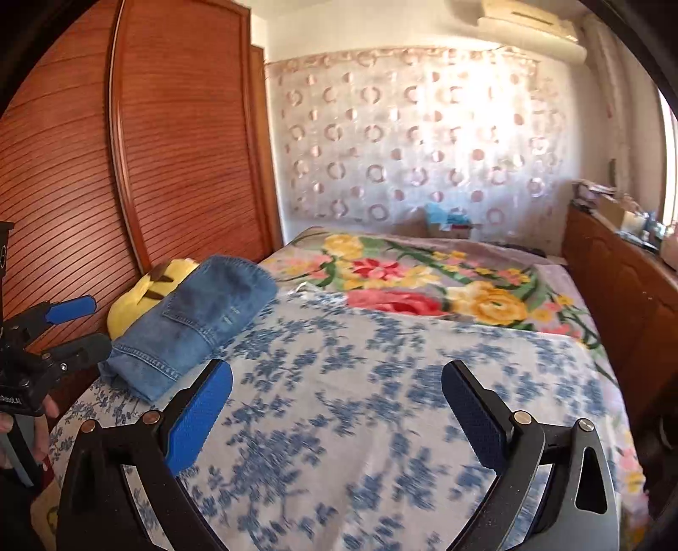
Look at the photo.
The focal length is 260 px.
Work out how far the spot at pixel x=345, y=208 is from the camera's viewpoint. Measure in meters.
Close to 2.008 m.
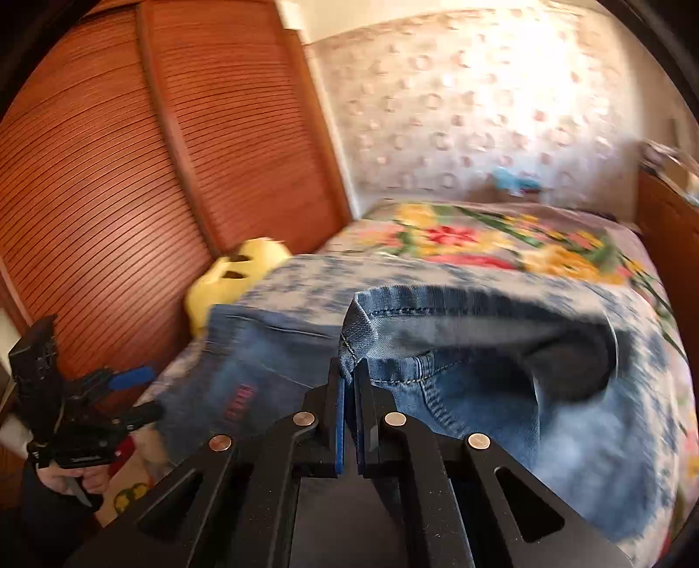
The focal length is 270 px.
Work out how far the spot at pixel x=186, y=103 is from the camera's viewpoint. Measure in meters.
Close to 0.584 m.
